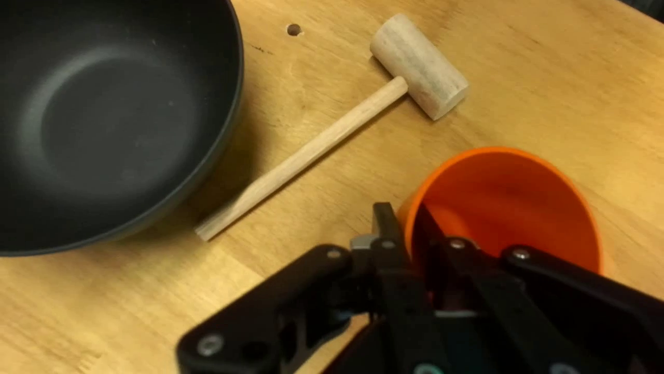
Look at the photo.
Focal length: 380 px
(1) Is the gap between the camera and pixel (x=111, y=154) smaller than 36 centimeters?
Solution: yes
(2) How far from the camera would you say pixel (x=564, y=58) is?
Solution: 26.5 centimeters
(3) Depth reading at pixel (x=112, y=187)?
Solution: 22.7 centimeters
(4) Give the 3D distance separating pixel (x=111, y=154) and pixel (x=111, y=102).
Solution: 3.5 centimeters
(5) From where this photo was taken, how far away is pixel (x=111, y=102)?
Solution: 24.0 centimeters
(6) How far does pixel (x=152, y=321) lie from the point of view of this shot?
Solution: 21.3 centimeters
